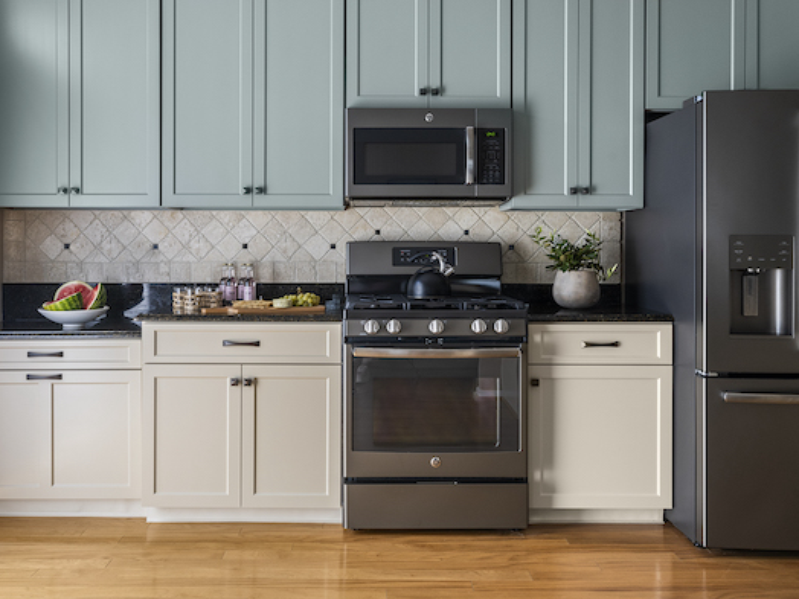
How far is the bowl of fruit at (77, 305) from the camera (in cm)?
313.1
